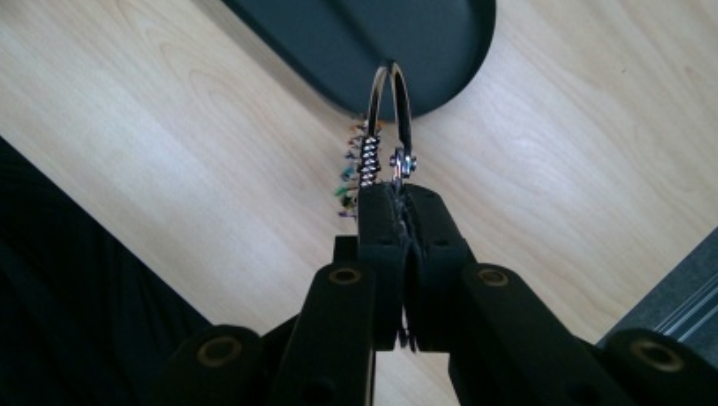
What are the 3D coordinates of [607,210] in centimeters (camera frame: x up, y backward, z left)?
(-0.7, -32.1, -21.1)

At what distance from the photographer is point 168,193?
309mm

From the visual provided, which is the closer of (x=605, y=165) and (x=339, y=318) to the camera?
(x=339, y=318)

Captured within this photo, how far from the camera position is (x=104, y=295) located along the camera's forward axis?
1.085 feet

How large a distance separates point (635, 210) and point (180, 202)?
14.96 inches

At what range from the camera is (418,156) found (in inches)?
12.26

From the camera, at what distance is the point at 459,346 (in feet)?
0.244

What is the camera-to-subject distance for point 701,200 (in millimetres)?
323

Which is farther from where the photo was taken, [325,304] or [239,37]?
[239,37]

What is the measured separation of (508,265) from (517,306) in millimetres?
279

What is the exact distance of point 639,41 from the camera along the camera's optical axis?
308 millimetres

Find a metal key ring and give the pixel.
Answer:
[390, 115]

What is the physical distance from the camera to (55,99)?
0.983 ft

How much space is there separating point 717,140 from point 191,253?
450mm

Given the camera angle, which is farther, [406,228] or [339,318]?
[406,228]

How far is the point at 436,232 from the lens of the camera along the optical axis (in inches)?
3.44

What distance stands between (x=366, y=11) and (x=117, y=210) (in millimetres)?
253

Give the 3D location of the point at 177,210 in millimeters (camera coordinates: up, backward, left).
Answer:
(-6, -311, 146)
